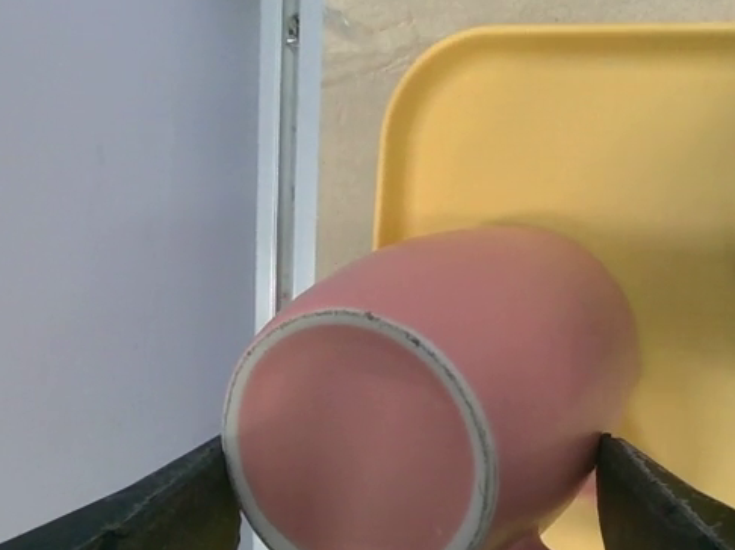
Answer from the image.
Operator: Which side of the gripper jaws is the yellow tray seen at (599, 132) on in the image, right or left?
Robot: right
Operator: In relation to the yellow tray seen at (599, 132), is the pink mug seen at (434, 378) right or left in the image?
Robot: left
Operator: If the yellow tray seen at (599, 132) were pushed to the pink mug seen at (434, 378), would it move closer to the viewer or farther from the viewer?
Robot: closer
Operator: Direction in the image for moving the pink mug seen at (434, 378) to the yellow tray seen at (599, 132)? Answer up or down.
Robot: up
